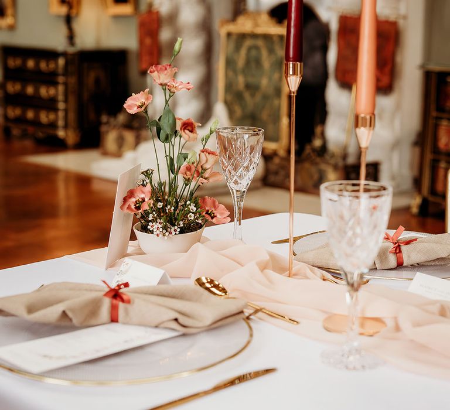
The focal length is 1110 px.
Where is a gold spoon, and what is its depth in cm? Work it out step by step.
Pixel: (224, 293)
Opposite edges: (195, 280), (297, 323)
Span in the image = sqrt((297 - 195)**2 + (323 - 280)**2) = 111 px
Physical span ~ 13.7 cm
Distance from the camera = focal length * physical span / span in the image = 1110 * 13.7 / 111 = 137.0 cm
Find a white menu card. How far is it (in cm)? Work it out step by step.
Pixel: (121, 217)
Opposite edges: (106, 269), (130, 168)
Span in the image = sqrt((130 - 106)**2 + (269 - 168)**2) = 104 px
Physical span ~ 14.5 cm
Distance from the camera = focal length * physical span / span in the image = 1110 * 14.5 / 104 = 154.8 cm
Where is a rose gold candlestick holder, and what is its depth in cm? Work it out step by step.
Pixel: (293, 88)
Opposite edges: (289, 276), (293, 63)
Span in the image = sqrt((293 - 289)**2 + (276 - 63)**2) = 213 px
Physical span ~ 26.9 cm
Distance from the camera = focal length * physical span / span in the image = 1110 * 26.9 / 213 = 140.2 cm
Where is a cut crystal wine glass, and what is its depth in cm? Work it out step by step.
Pixel: (354, 251)
Opposite edges: (350, 369), (357, 181)
Span in the image = sqrt((357 - 350)**2 + (369 - 181)**2) = 188 px
Physical span ~ 19.5 cm
Distance from the camera = focal length * physical span / span in the image = 1110 * 19.5 / 188 = 115.1 cm
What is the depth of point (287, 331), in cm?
128.7
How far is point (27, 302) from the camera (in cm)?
123.9
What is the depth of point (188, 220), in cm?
156.7
